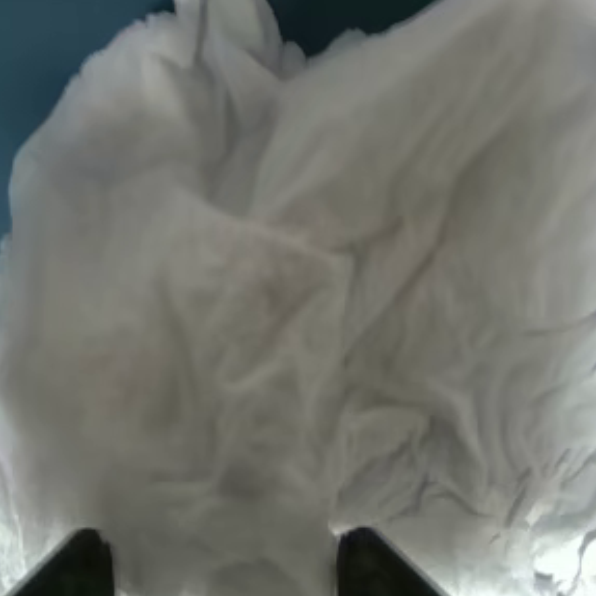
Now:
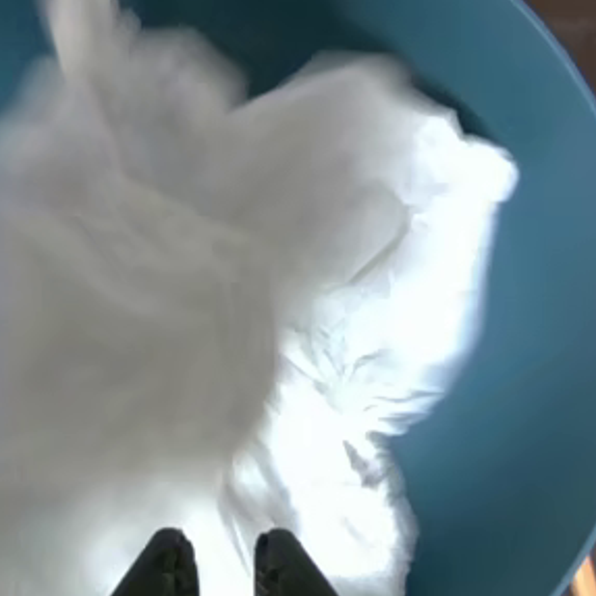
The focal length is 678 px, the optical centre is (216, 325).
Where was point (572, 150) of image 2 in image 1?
out of view
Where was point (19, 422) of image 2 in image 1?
out of view
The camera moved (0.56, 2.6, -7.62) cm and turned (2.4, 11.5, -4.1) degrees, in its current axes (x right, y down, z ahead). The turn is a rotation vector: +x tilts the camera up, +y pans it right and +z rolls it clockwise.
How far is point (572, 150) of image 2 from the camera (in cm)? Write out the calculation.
In image 1: out of view, so can't triangulate
Depth by eye: about 16.2 cm
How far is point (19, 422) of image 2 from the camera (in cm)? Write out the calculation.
In image 1: out of view, so can't triangulate
Depth by eye: about 18.2 cm
